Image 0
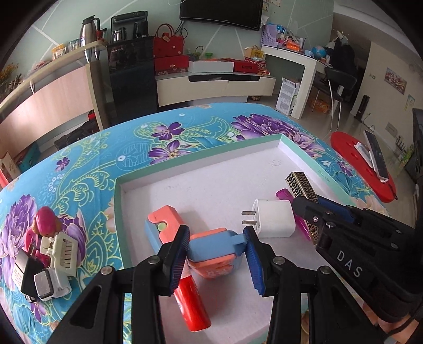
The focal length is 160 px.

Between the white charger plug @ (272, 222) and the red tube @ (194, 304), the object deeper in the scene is the white charger plug.
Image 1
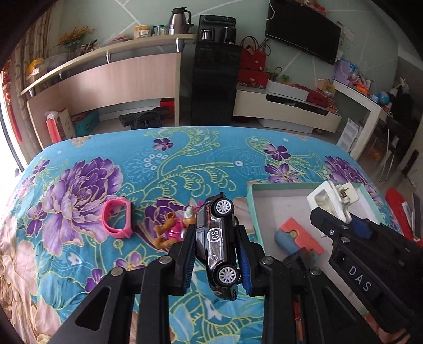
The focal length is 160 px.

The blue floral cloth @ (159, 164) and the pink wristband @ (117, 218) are 12.1cm apart.
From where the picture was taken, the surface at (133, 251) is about 17.0cm away.
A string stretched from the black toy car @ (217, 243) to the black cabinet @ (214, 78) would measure 118.1cm.
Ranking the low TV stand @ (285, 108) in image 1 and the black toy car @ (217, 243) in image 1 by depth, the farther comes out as the low TV stand.
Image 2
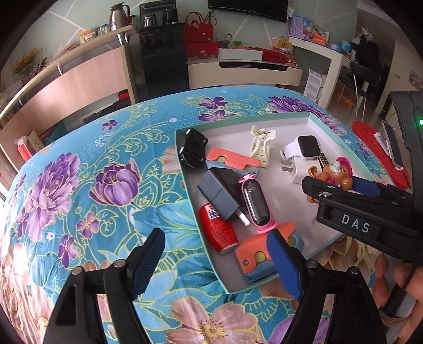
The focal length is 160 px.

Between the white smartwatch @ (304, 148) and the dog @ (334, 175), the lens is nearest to the dog.
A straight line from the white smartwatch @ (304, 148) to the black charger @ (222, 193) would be 13.0cm long.
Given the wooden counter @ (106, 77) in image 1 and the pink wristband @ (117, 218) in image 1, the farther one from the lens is the wooden counter.
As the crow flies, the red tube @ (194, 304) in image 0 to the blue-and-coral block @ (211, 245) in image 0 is 5.4cm.
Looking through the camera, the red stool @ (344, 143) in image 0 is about 37.4cm away.
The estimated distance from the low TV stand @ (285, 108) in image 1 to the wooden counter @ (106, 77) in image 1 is 155.8cm.
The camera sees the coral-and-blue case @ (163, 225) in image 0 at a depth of 15.9cm.
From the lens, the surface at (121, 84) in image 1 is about 97.5cm away.
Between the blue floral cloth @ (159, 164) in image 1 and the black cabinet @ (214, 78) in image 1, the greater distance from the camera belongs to the black cabinet.
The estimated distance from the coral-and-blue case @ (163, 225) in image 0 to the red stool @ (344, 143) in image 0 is 53.4cm.
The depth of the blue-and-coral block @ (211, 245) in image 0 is 10.0cm.
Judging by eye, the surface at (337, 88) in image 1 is 125.1cm from the camera.
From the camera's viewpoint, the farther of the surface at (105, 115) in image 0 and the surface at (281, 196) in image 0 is the surface at (105, 115) in image 0.
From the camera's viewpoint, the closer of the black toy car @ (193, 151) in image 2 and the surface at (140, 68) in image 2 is the black toy car @ (193, 151) in image 2.
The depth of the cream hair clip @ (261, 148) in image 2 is 21.2cm.
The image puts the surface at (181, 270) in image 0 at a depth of 8.9cm.
